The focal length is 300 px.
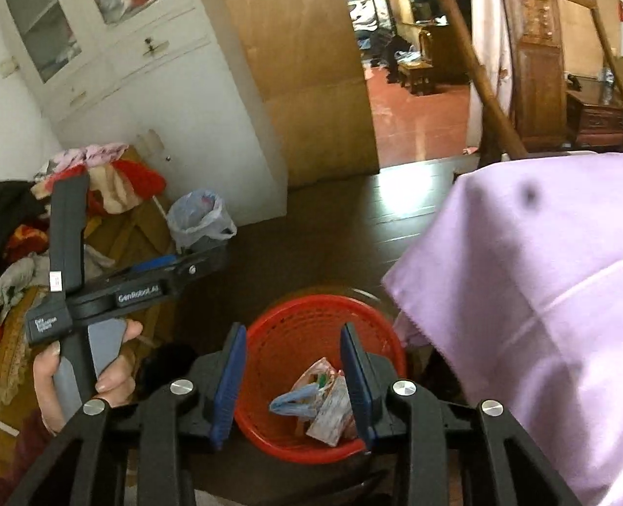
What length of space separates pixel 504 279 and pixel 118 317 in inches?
10.19

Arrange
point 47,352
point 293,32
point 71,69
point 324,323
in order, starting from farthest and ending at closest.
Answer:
point 293,32 → point 71,69 → point 324,323 → point 47,352

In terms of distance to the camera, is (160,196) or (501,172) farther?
(160,196)

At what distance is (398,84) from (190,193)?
2619mm

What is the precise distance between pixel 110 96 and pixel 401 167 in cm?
143.7

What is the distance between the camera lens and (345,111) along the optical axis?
1414mm

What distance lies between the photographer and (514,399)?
113mm

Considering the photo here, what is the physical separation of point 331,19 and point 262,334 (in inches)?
53.62

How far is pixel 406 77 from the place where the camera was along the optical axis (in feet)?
8.696

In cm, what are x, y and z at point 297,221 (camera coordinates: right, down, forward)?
(-6.5, -14.3, 138.8)

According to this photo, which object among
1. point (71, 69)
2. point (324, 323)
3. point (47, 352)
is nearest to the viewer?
point (47, 352)

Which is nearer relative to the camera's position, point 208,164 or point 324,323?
point 324,323

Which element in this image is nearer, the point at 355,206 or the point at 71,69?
the point at 71,69

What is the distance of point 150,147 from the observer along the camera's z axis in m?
1.059

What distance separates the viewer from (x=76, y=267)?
0.515 feet

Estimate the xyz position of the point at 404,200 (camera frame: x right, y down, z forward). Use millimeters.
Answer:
(437, -248, 1353)

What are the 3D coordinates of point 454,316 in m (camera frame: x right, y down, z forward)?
(0.097, 0.043, 0.185)

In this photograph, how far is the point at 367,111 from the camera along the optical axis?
1414mm

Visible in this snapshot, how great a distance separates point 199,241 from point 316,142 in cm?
80.9

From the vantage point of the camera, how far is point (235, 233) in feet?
4.227

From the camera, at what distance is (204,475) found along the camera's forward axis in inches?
28.34

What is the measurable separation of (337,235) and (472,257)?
1.109 metres

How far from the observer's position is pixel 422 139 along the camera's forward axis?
1.910 meters
